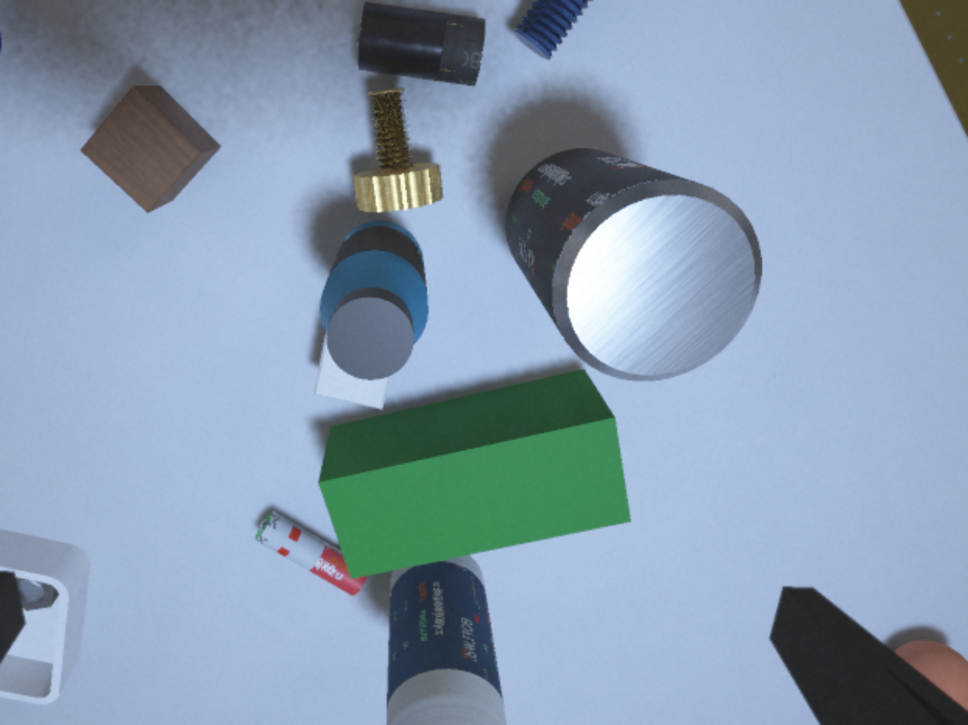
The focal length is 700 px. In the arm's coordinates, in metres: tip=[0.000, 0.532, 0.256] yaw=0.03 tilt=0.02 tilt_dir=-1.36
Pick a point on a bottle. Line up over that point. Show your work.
Bottle: at (374, 300)
Spot straight below the gripper: (402, 281)
Offset right in the image ≈ -0.009 m
Offset up in the image ≈ 0.000 m
Image right, in the arm's axes = (cos(yaw), sin(yaw)) = (cos(0.03), sin(0.03)) = (1.000, 0.030)
Image up, in the arm's axes = (-sin(yaw), cos(yaw)) = (-0.030, 1.000)
Move = offset right × image right + offset up × image up = -0.009 × (1.000, 0.030) + 0.000 × (-0.030, 1.000) = (-0.009, 0.000) m
Target = tip + move = (0.000, 0.532) + (-0.009, 0.000) = (-0.009, 0.532) m
Length of the move = √((-0.009)² + 0.000²) = 0.009 m
Lined up to begin with (within 0.02 m)? 0.009 < 0.02, so yes
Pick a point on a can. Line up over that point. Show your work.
Can: at (633, 262)
Spot straight below the gripper: (402, 281)
Offset right in the image ≈ 0.072 m
Offset up in the image ≈ 0.018 m
Image right, in the arm's axes = (cos(yaw), sin(yaw)) = (cos(0.03), sin(0.03)) = (1.000, 0.030)
Image up, in the arm's axes = (-sin(yaw), cos(yaw)) = (-0.030, 1.000)
Move = offset right × image right + offset up × image up = 0.072 × (1.000, 0.030) + 0.018 × (-0.030, 1.000) = (0.071, 0.020) m
Target = tip + move = (0.000, 0.532) + (0.071, 0.020) = (0.071, 0.552) m
Length of the move = √(0.071² + 0.020²) = 0.074 m
Lined up to begin with (within 0.02 m)? 0.074 ≥ 0.02, so no
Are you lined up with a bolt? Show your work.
Bolt: at (396, 170)
Spot straight below the gripper: (402, 281)
Offset right in the image ≈ -0.003 m
Offset up in the image ≈ 0.033 m
Image right, in the arm's axes = (cos(yaw), sin(yaw)) = (cos(0.03), sin(0.03)) = (1.000, 0.030)
Image up, in the arm's axes = (-sin(yaw), cos(yaw)) = (-0.030, 1.000)
Move = offset right × image right + offset up × image up = -0.003 × (1.000, 0.030) + 0.033 × (-0.030, 1.000) = (-0.004, 0.033) m
Target = tip + move = (0.000, 0.532) + (-0.004, 0.033) = (-0.004, 0.565) m
Length of the move = √((-0.004)² + 0.033²) = 0.033 m
Lined up (within 0.02 m)? 0.033 ≥ 0.02, so no
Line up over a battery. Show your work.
Battery: at (420, 44)
Spot straight below the gripper: (402, 281)
Offset right in the image ≈ 0.005 m
Offset up in the image ≈ 0.082 m
Image right, in the arm's axes = (cos(yaw), sin(yaw)) = (cos(0.03), sin(0.03)) = (1.000, 0.030)
Image up, in the arm's axes = (-sin(yaw), cos(yaw)) = (-0.030, 1.000)
Move = offset right × image right + offset up × image up = 0.005 × (1.000, 0.030) + 0.082 × (-0.030, 1.000) = (0.003, 0.082) m
Target = tip + move = (0.000, 0.532) + (0.003, 0.082) = (0.003, 0.614) m
Length of the move = √(0.003² + 0.082²) = 0.082 m
Lined up to begin with (within 0.02 m)? 0.082 ≥ 0.02, so no
